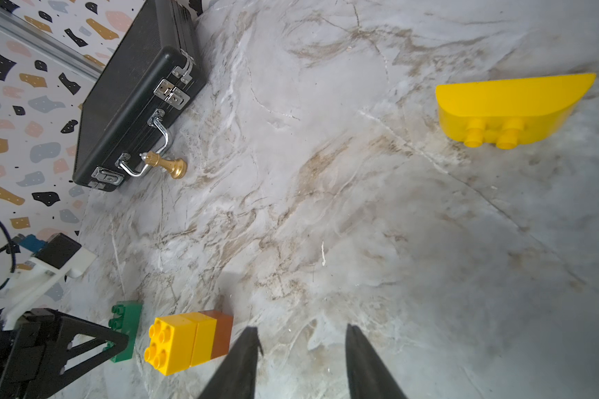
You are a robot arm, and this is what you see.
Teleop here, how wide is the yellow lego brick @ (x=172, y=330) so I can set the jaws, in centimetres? 3.3 cm
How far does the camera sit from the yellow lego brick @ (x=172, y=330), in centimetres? Its depth is about 18.1 cm.
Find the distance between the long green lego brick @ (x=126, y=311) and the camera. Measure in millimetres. Its depth is about 301 mm.
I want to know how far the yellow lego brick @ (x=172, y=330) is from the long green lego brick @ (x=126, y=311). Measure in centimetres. My estimate is 17.9 cm.
